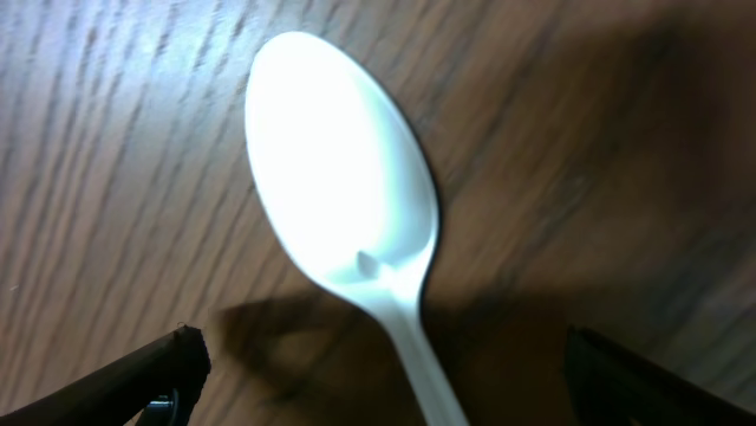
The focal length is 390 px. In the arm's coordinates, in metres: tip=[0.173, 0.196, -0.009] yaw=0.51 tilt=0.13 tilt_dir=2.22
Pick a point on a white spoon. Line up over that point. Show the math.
White spoon: pixel (339, 167)
Going straight down, the gripper lands at: (377, 337)
Offset right in the image ≈ -0.008 m
Offset up in the image ≈ 0.045 m
Image right, in the arm's axes = (cos(yaw), sin(yaw)) = (cos(0.51), sin(0.51)) = (0.873, 0.488)
Image up, in the arm's axes = (-sin(yaw), cos(yaw)) = (-0.488, 0.873)
Move = offset right × image right + offset up × image up = -0.008 × (0.873, 0.488) + 0.045 × (-0.488, 0.873) = (-0.029, 0.035) m
Goal = tip + move = (0.173, 0.196) + (-0.029, 0.035) = (0.144, 0.231) m
Length of the move = √((-0.029)² + 0.035²) = 0.045 m
Lined up before moving (within 0.02 m)? 0.045 ≥ 0.02, so no
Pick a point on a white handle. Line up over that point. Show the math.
White handle: pixel (440, 404)
Going straight down, the gripper lands at: (377, 337)
Offset right in the image ≈ 0.018 m
Offset up in the image ≈ -0.021 m
Image right, in the arm's axes = (cos(yaw), sin(yaw)) = (cos(0.51), sin(0.51)) = (0.873, 0.488)
Image up, in the arm's axes = (-sin(yaw), cos(yaw)) = (-0.488, 0.873)
Move = offset right × image right + offset up × image up = 0.018 × (0.873, 0.488) + (-0.021) × (-0.488, 0.873) = (0.026, -0.010) m
Goal = tip + move = (0.173, 0.196) + (0.026, -0.010) = (0.199, 0.186) m
Length of the move = √(0.026² + (-0.010)²) = 0.028 m
Lined up before moving (within 0.02 m)? 0.028 ≥ 0.02, so no
